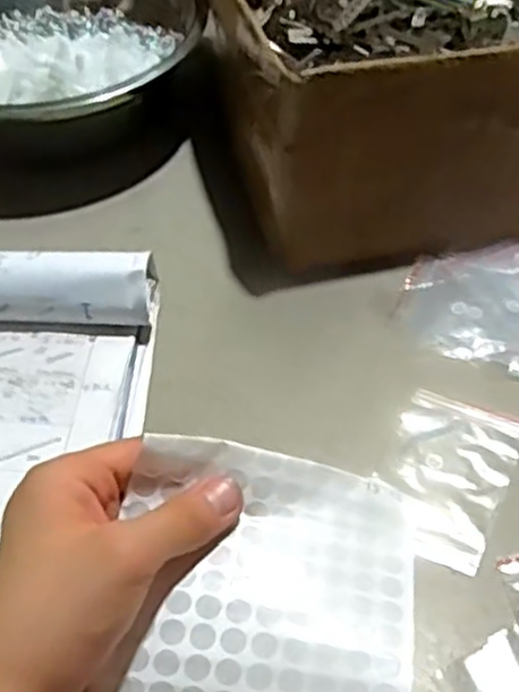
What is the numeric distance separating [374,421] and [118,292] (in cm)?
16.5

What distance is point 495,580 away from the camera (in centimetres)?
36.7

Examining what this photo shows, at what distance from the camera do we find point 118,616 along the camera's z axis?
26.2 centimetres

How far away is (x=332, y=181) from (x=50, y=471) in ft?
0.912

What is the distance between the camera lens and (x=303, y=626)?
0.287 meters

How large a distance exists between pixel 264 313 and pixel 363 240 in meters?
0.086

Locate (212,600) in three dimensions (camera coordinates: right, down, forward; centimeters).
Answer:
(-1.8, 10.1, 29.2)

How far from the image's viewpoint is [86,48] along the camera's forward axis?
59.7 centimetres

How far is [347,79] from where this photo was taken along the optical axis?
0.456 m

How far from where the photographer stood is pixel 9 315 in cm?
46.5

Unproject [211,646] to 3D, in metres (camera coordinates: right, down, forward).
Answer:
(-0.018, 0.116, 0.282)

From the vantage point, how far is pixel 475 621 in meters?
0.352

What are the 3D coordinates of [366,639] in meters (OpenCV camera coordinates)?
(0.041, 0.114, 0.283)

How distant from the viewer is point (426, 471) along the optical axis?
419 millimetres

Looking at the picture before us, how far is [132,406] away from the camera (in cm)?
44.4

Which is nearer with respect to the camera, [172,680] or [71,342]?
[172,680]

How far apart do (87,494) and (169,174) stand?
366mm

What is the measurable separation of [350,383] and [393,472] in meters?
0.066

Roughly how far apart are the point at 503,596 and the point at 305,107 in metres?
0.280
